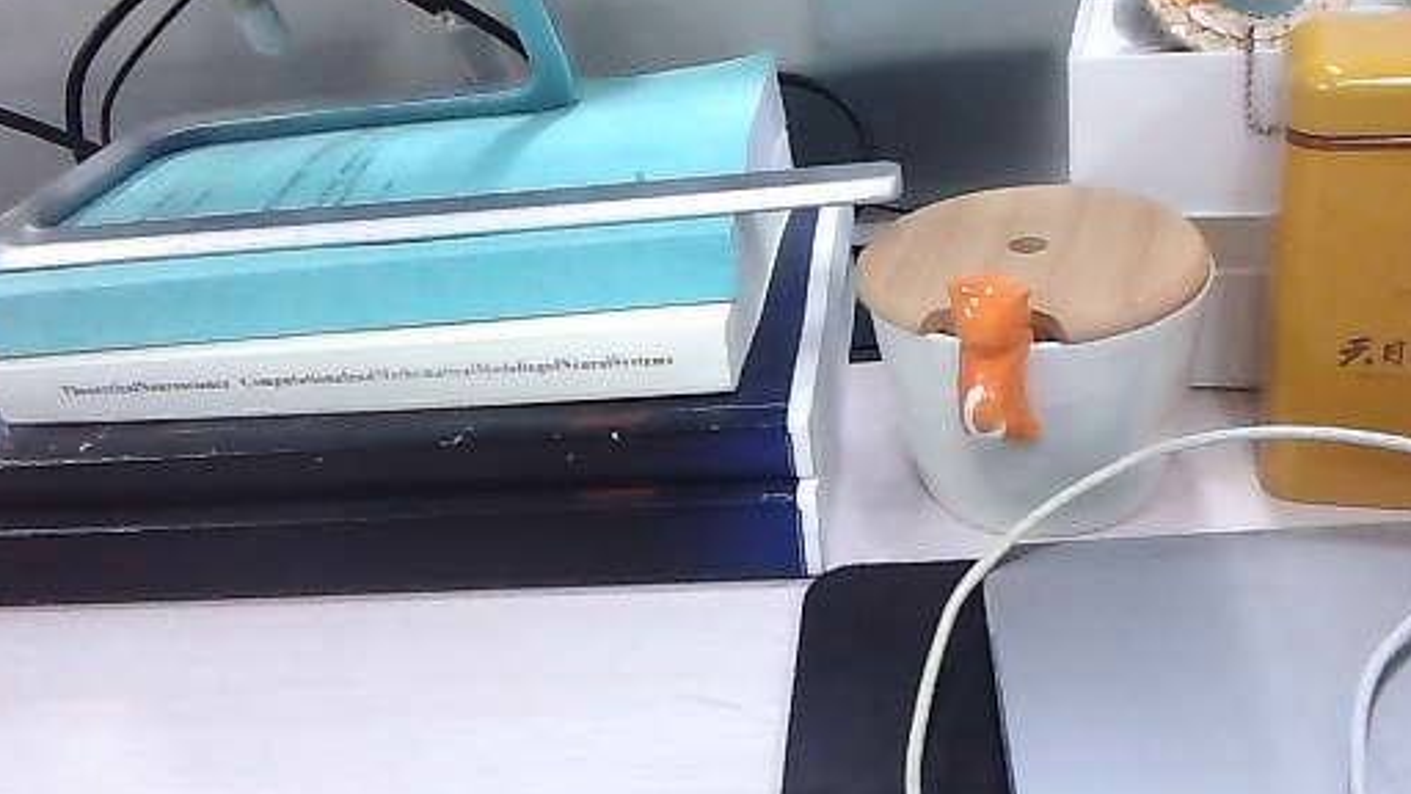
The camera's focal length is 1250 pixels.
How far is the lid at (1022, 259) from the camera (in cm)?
37.3
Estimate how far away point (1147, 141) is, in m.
0.414
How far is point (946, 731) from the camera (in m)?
0.311
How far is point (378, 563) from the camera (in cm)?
39.6
